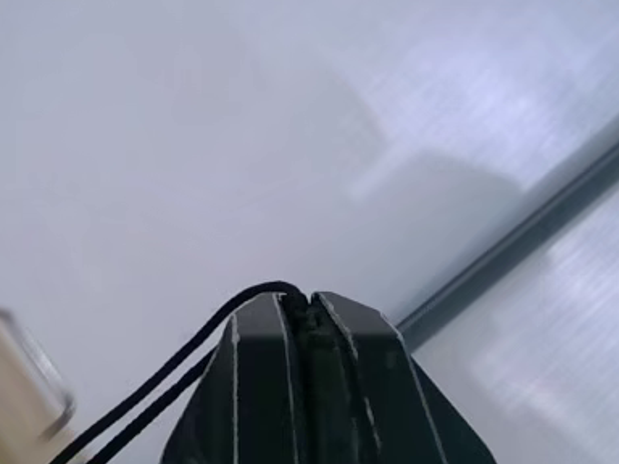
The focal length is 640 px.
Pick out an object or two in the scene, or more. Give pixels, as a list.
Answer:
- cord [110,419]

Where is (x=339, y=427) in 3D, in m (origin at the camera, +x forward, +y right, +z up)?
(0.067, 0.003, -0.020)

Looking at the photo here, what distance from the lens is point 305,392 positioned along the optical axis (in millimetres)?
72

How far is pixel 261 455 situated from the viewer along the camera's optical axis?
0.063 meters

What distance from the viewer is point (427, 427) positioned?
0.222 feet

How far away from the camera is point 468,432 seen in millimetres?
72

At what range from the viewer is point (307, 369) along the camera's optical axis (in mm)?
74

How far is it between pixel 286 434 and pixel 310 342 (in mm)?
15

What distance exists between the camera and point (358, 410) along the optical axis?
6.7cm

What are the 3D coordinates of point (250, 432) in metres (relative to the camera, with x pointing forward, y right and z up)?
(0.065, -0.006, -0.021)

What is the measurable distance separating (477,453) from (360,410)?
1.3 centimetres

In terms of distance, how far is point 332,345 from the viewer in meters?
0.077

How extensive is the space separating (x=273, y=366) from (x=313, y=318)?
0.015 m

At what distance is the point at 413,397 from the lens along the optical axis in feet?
0.232
